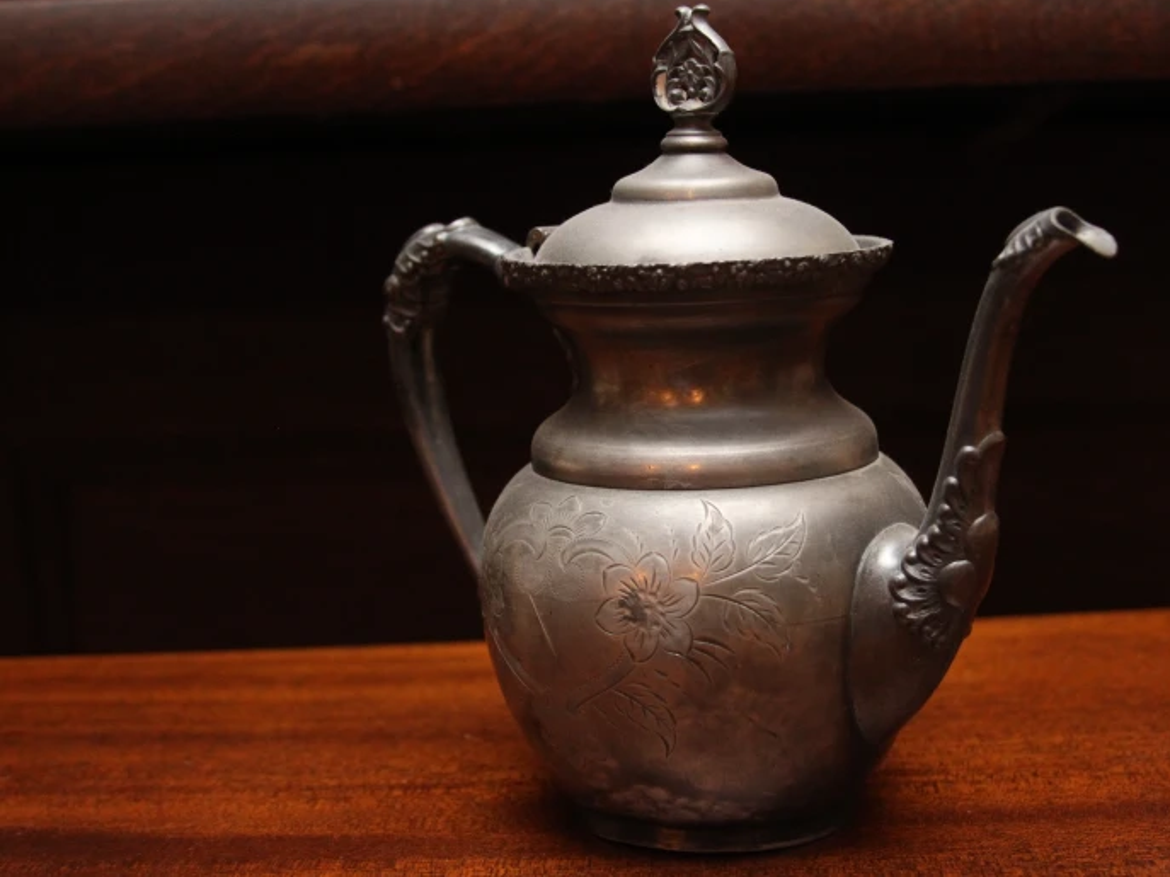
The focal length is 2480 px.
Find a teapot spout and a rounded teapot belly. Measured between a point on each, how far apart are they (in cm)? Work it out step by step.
Teapot spout: at (956, 504), depth ≈ 73.4 cm
Rounded teapot belly: at (688, 647), depth ≈ 72.9 cm
Difference across the image ≈ 9.0 cm
Depth difference = 73.4 − 72.9 = 0.5 cm
Total distance = √(difference across the image² + depth difference²) = √(9.0² + 0.5²) = 9.0 cm
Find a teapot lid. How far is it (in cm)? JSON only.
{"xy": [692, 183], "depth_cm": 76.3}
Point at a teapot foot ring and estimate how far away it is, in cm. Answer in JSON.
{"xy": [716, 835], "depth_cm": 76.8}
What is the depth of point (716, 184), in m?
0.76
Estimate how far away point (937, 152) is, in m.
1.09
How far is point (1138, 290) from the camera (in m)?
1.11
